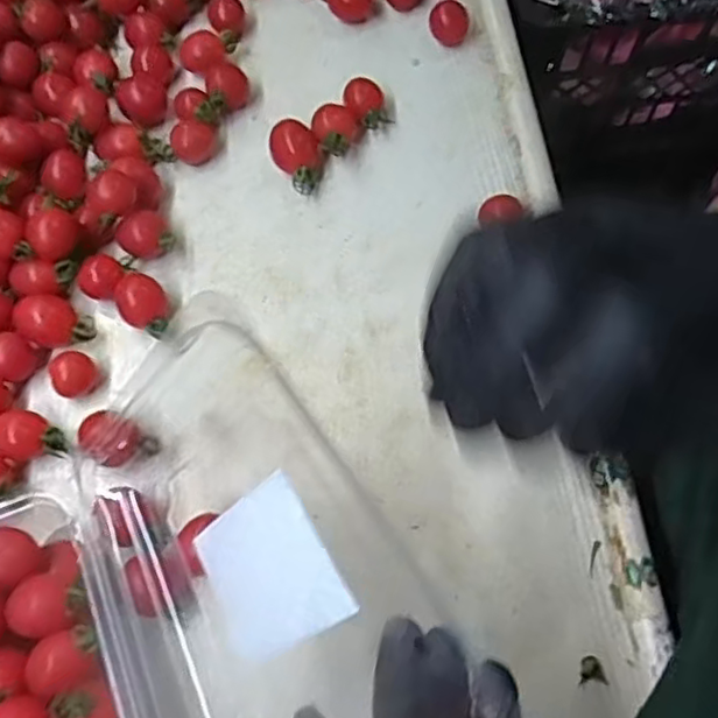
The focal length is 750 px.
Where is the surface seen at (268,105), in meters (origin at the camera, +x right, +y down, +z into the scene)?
(-0.062, -0.173, 0.510)

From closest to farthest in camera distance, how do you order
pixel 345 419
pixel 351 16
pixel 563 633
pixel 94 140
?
pixel 563 633
pixel 345 419
pixel 94 140
pixel 351 16

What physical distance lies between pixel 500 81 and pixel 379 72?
3.31 inches

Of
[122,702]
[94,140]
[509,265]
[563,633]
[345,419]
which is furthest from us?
[94,140]

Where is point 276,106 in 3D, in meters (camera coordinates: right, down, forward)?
(-0.056, -0.171, 0.507)

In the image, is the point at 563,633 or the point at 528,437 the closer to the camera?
the point at 528,437

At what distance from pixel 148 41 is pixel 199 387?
0.841 ft

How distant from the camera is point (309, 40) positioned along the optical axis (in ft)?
1.723

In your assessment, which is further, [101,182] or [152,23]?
[152,23]

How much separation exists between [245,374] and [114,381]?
3.05 inches

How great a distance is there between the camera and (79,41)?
526 mm

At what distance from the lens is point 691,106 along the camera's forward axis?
668mm

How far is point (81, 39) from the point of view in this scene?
52.6 cm

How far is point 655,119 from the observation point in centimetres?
68.6

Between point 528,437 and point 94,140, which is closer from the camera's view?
point 528,437

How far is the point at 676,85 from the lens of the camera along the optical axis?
62.9 cm

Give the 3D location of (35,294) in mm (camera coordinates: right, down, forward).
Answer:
(-192, -38, 444)

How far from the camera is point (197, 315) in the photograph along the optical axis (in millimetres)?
448

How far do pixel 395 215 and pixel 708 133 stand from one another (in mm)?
382

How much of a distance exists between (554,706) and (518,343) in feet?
0.846

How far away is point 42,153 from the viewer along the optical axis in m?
0.473

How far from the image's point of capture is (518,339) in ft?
0.602

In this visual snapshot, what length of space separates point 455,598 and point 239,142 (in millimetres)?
320
